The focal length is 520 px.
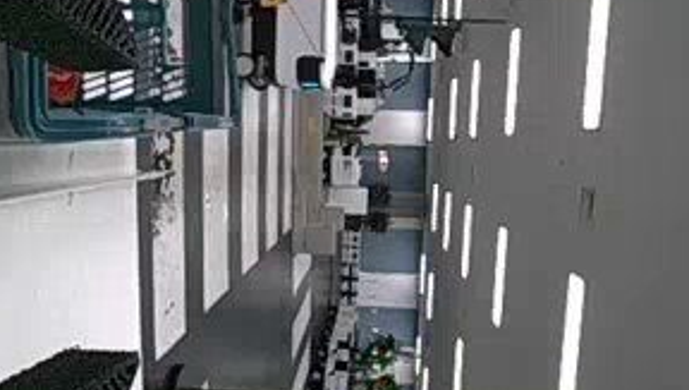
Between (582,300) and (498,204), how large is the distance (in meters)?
2.939

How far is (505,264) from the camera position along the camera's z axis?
251.43 inches

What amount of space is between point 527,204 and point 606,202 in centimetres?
188.9

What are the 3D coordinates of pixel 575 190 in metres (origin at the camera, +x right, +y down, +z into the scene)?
(1.892, -0.037, 4.315)

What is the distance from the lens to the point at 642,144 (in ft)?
10.815

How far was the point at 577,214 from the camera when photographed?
425.2 centimetres

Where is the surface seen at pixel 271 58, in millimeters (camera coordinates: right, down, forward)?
(-518, -963, 3679)

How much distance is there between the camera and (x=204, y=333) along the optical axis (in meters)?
3.250

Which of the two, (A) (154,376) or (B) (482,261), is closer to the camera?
(A) (154,376)

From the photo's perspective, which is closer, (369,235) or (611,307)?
(611,307)

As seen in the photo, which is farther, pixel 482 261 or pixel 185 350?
pixel 482 261

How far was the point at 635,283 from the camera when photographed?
328.5cm

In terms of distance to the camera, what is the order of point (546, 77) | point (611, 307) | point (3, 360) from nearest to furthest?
1. point (3, 360)
2. point (611, 307)
3. point (546, 77)

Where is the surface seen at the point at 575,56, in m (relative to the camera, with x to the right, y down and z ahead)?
(1.947, -1.174, 4.469)

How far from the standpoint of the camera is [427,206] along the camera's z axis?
39.603 feet

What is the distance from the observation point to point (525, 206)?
569.4 centimetres

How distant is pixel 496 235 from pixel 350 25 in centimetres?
431.0

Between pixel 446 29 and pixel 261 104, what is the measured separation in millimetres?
2906

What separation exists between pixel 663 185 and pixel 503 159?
146.59 inches

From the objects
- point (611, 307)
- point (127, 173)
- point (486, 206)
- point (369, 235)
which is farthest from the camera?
point (369, 235)

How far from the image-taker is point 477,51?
8353 millimetres

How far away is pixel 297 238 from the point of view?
677.7 centimetres

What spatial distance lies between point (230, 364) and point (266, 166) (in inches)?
74.83
